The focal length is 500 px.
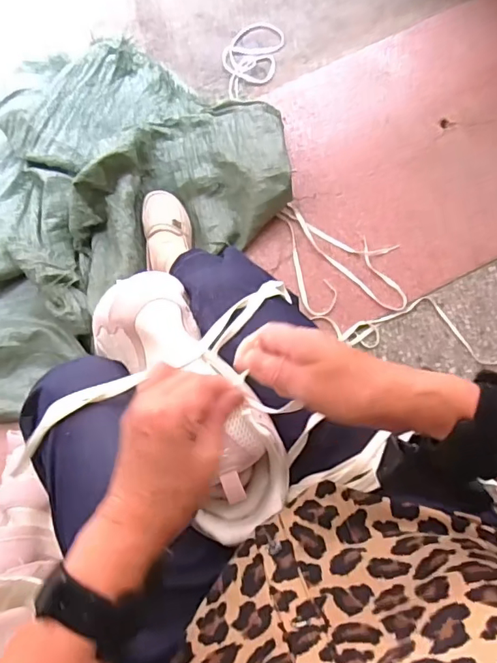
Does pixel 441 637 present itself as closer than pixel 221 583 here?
Yes

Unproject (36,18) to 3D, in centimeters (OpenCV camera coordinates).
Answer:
(-46.5, -68.8, 110.2)

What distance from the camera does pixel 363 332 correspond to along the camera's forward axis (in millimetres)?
910

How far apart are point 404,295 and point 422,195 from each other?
211mm

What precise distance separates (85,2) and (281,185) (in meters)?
0.654

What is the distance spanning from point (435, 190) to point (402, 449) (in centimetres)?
78.3

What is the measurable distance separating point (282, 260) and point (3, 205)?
537 millimetres

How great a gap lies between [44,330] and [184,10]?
0.756 m

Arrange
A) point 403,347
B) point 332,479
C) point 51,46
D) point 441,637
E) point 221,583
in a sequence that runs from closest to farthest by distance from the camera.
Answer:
point 441,637 → point 221,583 → point 332,479 → point 403,347 → point 51,46

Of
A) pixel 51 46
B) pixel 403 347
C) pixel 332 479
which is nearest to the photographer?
pixel 332 479

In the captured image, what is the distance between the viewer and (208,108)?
0.939 m

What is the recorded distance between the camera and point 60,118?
91.1 cm

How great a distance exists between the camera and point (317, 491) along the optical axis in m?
0.411

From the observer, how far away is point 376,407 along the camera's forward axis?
295 mm

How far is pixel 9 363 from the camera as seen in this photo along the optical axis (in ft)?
2.889

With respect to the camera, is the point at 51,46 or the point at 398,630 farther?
the point at 51,46

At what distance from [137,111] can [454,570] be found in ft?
3.068

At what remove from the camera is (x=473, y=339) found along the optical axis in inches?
36.25

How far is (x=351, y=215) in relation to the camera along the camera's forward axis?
3.135 ft

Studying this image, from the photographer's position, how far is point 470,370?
90.1 cm

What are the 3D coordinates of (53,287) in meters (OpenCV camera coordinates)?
(-0.328, -0.074, 0.841)

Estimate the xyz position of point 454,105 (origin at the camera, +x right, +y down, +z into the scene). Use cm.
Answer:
(41.5, -45.6, 101.0)
